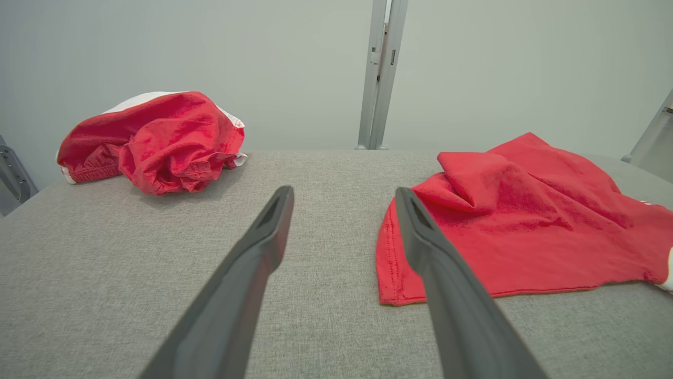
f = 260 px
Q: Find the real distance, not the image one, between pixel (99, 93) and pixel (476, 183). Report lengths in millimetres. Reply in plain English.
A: The direct distance between pixel (99, 93) and pixel (476, 183) works out to 831 millimetres.
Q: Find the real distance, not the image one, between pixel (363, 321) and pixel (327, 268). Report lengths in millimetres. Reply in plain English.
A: The direct distance between pixel (363, 321) and pixel (327, 268) works out to 52 millimetres.
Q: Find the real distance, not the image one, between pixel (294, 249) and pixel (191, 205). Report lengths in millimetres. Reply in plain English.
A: The direct distance between pixel (294, 249) and pixel (191, 205) works out to 135 millimetres.
